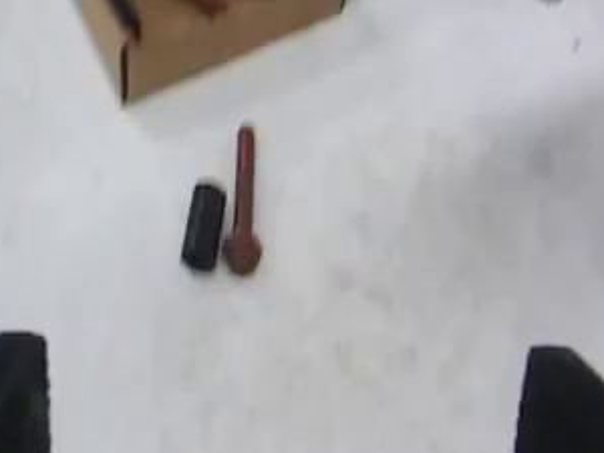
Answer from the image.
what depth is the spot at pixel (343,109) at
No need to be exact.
roughly 49cm
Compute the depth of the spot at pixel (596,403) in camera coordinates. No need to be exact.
roughly 11cm
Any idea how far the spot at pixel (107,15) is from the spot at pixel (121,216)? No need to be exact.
roughly 9cm
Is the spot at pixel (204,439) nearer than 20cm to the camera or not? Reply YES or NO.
NO
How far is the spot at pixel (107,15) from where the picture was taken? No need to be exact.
roughly 44cm
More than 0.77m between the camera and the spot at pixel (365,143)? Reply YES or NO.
NO
